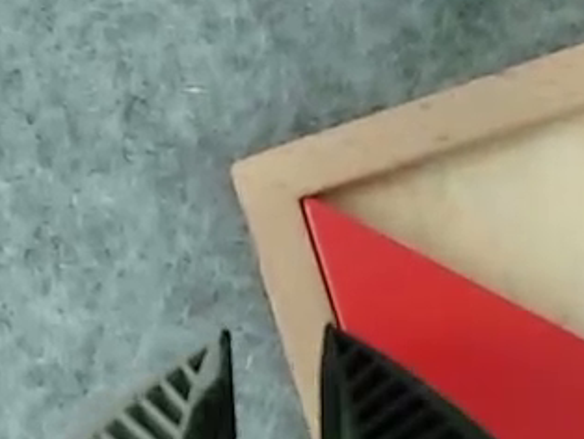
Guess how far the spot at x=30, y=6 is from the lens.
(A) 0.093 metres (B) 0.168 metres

(B)

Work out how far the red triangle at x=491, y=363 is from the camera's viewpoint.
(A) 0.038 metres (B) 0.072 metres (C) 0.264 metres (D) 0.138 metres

(D)

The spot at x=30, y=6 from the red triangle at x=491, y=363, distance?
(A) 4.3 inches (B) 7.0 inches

(A)

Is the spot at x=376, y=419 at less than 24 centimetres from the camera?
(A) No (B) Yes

(B)

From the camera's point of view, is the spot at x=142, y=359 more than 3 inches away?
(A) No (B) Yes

(B)

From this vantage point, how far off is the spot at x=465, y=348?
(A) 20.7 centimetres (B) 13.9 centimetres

(B)

